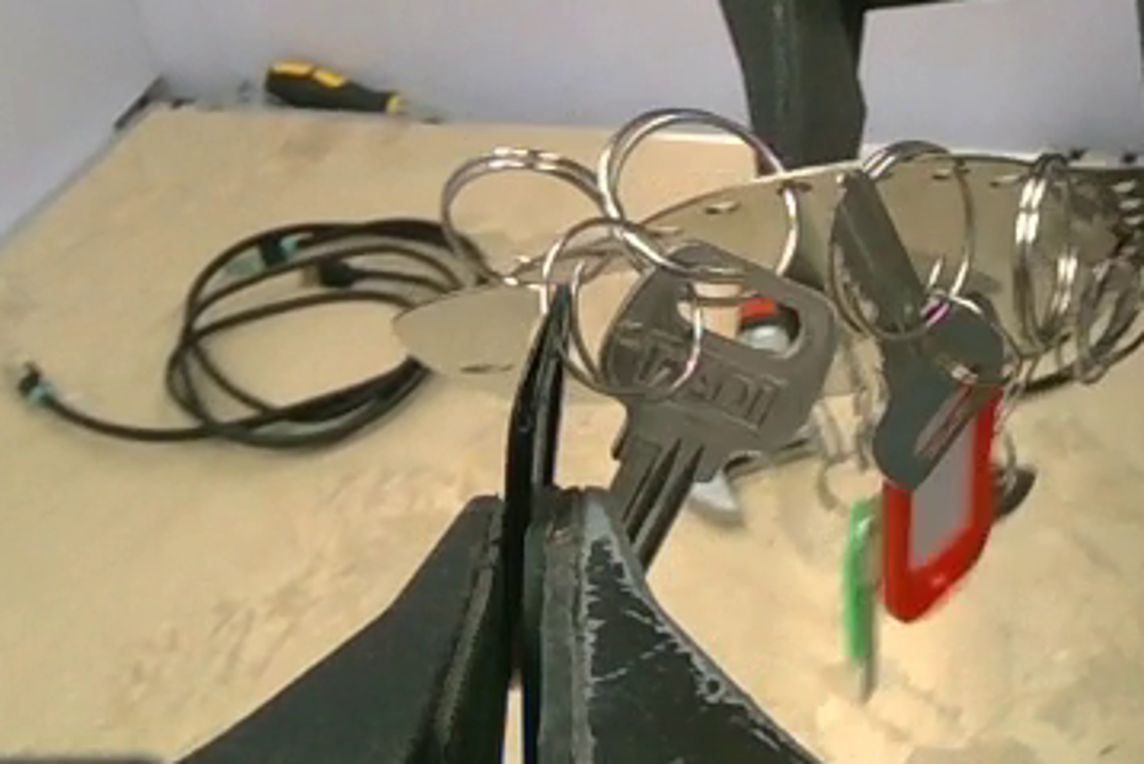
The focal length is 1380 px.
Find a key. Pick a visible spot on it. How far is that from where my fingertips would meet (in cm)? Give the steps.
Where the fingertips would meet: at (541, 510), depth ≈ 14.8 cm
Key: at (730, 413), depth ≈ 18.4 cm
Ahead = object depth − fingertip depth = 18.4 − 14.8 = 3.6 cm
Right of the fingertips ≈ 2.3 cm
Down from the fingertips ≈ -0.7 cm
Straight-line distance = √(ahead² + right² + down²) = √(3.6² + 2.3² + (-0.7)²) = 4.3 cm
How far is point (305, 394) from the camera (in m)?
0.700
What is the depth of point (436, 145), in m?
0.886
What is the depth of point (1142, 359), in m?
0.635
